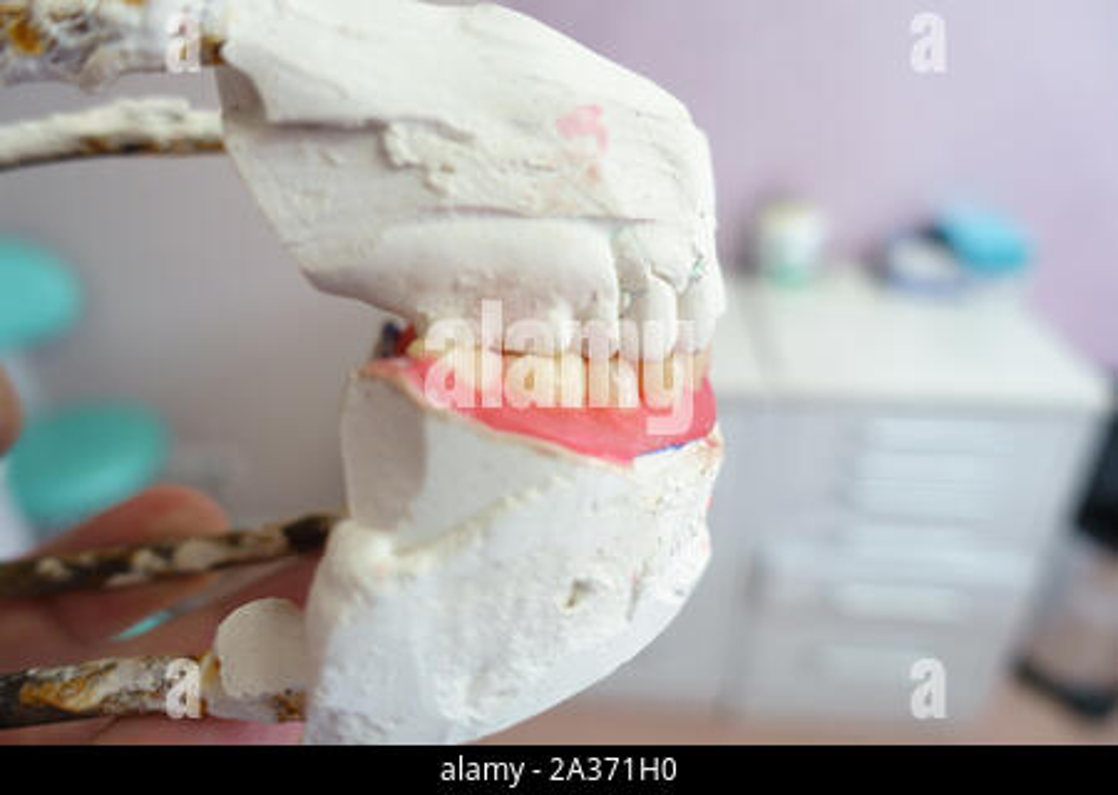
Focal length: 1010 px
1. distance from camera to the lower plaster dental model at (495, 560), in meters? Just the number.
0.125
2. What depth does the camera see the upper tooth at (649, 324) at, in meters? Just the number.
0.131
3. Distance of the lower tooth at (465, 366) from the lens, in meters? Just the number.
0.125
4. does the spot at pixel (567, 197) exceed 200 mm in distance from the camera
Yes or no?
no
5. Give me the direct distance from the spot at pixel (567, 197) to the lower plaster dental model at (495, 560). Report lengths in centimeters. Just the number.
4.5
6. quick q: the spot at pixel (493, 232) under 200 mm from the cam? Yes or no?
yes
